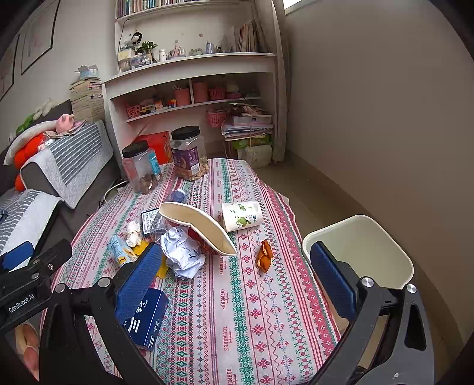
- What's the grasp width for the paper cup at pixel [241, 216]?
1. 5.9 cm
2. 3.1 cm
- 1
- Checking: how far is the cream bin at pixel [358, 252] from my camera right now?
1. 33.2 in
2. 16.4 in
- 2
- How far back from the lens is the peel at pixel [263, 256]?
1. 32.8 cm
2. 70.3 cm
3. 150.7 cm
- 1
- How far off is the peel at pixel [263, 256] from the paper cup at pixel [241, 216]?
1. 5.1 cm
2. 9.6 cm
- 2
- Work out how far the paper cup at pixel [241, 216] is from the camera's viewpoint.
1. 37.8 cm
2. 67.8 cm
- 1
